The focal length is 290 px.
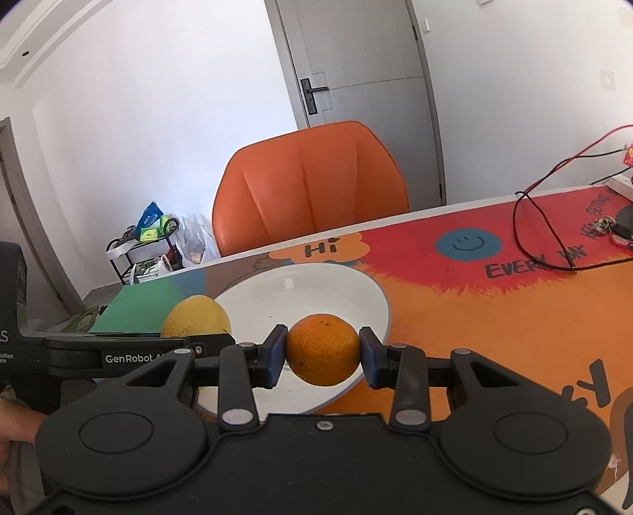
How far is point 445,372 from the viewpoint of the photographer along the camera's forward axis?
0.085 meters

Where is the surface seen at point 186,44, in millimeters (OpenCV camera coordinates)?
(-881, -1372, 1343)

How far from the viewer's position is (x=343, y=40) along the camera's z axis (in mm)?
1408

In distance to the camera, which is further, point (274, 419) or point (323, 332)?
point (323, 332)

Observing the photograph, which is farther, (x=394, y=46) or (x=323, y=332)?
(x=394, y=46)

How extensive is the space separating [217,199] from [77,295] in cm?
255.2

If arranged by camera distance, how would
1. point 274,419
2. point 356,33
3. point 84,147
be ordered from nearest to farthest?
point 274,419
point 356,33
point 84,147

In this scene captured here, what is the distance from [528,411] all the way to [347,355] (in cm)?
7.4

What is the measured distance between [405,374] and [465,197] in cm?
173.3

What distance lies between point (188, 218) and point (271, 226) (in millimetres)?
1432

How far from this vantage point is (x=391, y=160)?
0.622 m

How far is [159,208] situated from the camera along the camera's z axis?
1.889 meters

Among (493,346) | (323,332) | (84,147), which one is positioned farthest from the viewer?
(84,147)

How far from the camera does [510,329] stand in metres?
0.232

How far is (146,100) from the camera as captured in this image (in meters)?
1.497

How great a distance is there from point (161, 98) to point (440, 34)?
5.711 feet

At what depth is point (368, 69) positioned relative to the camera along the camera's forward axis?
1.510 m

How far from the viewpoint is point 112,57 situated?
1.288m

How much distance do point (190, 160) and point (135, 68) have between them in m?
0.838

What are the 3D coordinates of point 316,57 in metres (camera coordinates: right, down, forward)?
(-0.053, -1.215, 1.462)

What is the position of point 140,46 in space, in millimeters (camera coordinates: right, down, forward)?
(-1246, -1443, 1291)

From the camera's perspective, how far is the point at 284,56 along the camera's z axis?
1446mm

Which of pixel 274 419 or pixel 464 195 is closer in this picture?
pixel 274 419
